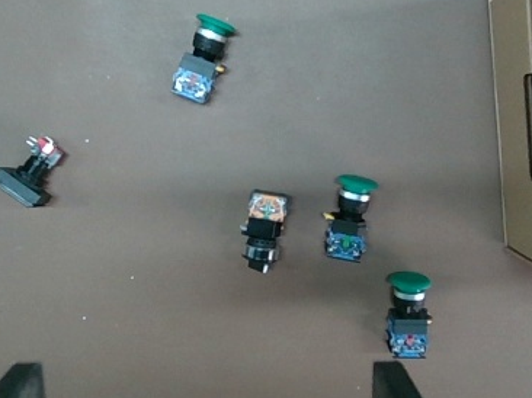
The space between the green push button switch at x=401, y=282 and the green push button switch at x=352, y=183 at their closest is 9 cm.
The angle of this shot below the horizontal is 81 degrees.
